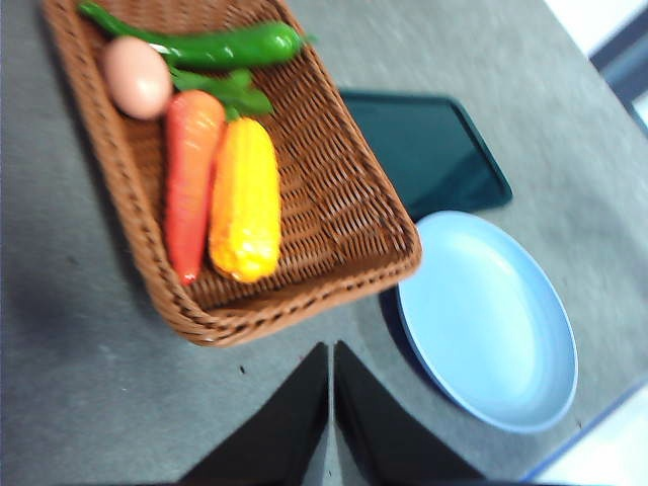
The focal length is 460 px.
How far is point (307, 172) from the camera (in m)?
0.388
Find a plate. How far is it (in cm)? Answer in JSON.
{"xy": [489, 333], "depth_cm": 42.5}
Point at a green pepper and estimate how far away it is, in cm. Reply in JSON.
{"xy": [268, 43], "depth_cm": 37.7}
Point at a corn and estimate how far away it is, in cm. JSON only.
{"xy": [246, 205], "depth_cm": 29.1}
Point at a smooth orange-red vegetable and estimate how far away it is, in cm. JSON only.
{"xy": [194, 115], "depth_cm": 31.6}
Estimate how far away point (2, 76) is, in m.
0.319
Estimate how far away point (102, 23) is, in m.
0.333
